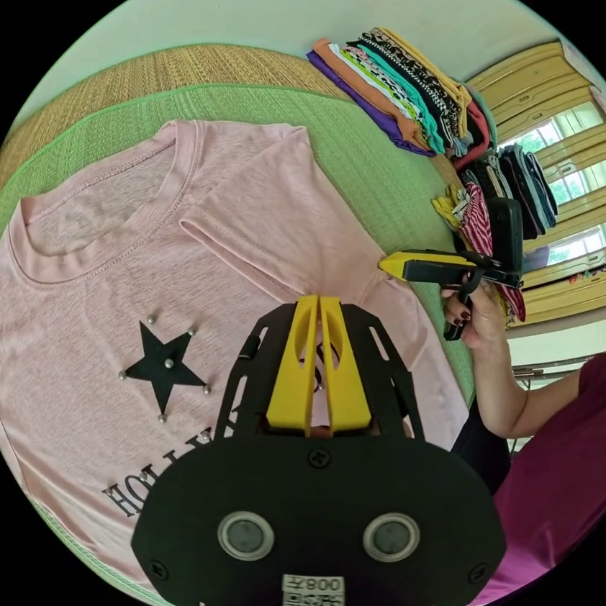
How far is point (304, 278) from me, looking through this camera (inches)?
~8.5 inches
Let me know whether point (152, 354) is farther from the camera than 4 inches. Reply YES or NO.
YES
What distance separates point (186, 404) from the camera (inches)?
~5.8 inches
